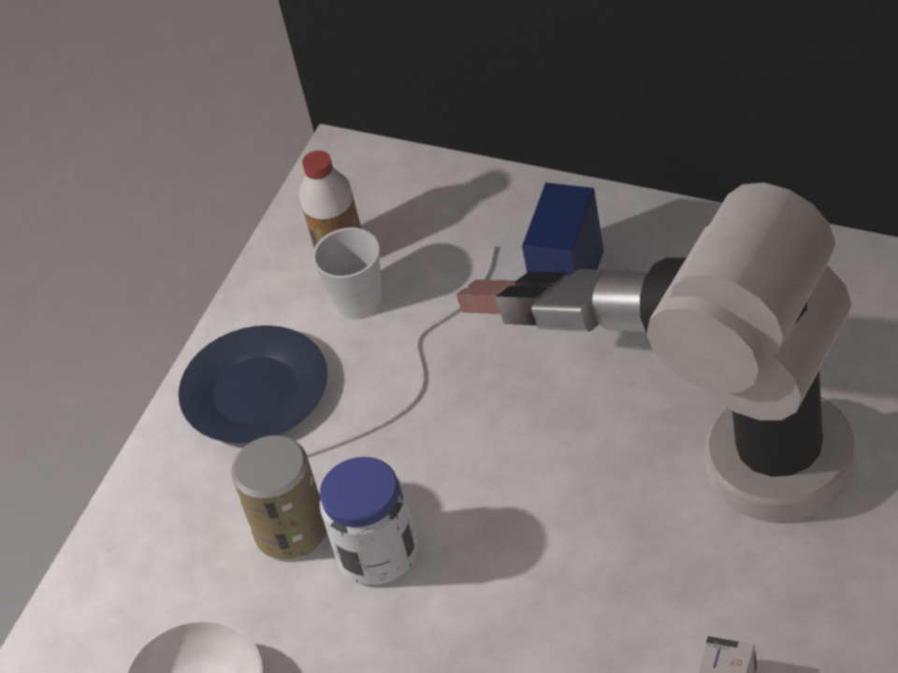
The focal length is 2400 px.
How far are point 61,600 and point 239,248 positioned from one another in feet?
4.365

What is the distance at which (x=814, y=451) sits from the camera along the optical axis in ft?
7.440

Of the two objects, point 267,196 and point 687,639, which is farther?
point 267,196

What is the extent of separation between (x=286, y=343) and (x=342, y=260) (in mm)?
108

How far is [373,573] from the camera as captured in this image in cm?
228.4

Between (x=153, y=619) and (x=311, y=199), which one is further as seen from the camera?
(x=311, y=199)

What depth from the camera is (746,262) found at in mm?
2063

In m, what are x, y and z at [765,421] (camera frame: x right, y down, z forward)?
(0.291, 0.078, 2.211)

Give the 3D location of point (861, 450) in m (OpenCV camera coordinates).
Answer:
(0.398, 0.110, 2.322)

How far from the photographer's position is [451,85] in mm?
2593

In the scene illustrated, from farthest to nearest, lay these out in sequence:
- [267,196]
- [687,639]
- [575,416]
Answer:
[267,196] > [575,416] > [687,639]

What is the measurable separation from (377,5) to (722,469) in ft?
2.090

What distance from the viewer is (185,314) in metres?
3.547

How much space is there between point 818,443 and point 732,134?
376 mm

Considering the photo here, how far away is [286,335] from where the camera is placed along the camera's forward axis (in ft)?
8.244

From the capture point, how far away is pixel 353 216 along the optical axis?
2.532 meters

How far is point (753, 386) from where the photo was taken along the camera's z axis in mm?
2148

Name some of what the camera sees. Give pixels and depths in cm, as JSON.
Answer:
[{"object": "bottle", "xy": [325, 197], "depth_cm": 249.6}]
